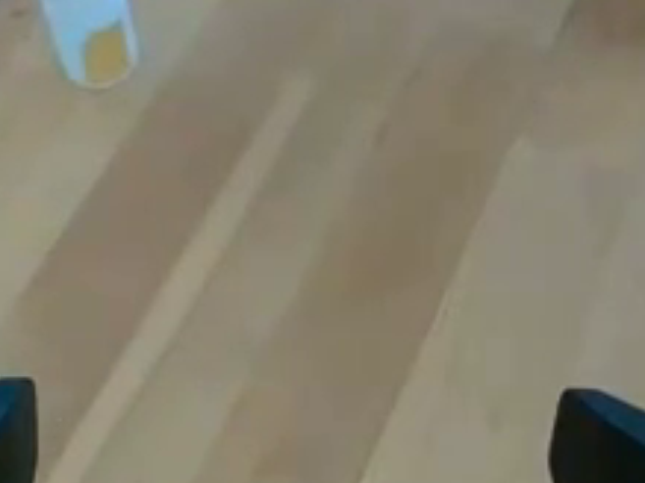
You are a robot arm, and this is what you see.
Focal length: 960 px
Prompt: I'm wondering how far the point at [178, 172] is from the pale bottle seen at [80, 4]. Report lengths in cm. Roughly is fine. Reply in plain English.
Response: Best guess: 8 centimetres.

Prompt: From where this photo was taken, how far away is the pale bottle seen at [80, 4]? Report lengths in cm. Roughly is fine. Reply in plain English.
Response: Somewhere near 36 centimetres.

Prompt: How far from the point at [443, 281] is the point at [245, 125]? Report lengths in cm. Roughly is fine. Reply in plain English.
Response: Roughly 10 centimetres.

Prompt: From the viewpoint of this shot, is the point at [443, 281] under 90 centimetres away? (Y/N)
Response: Y

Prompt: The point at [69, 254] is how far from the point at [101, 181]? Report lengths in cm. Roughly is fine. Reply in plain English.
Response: 4 centimetres

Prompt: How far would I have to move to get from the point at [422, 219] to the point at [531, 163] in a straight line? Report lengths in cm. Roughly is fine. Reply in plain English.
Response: I get 5 centimetres.

